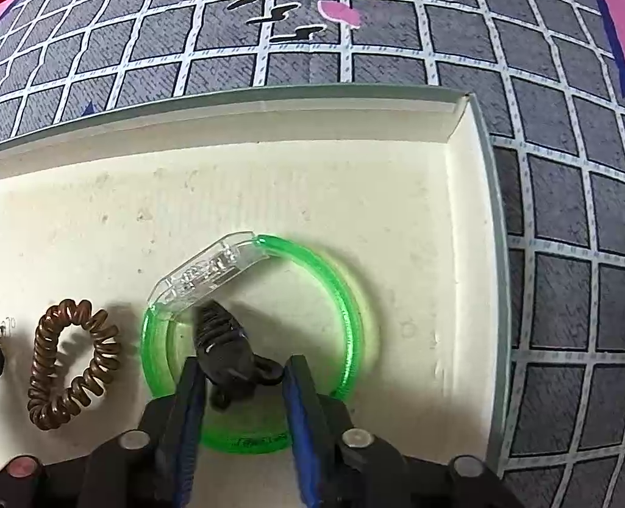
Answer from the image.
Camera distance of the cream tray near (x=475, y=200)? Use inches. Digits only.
4.7
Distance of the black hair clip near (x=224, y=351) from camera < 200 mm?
yes
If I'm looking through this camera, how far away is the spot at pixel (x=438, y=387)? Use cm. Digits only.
12.7
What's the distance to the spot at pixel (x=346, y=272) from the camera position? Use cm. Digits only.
13.7
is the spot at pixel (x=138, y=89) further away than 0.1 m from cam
yes
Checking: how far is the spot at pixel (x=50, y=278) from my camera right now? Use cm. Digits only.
14.4
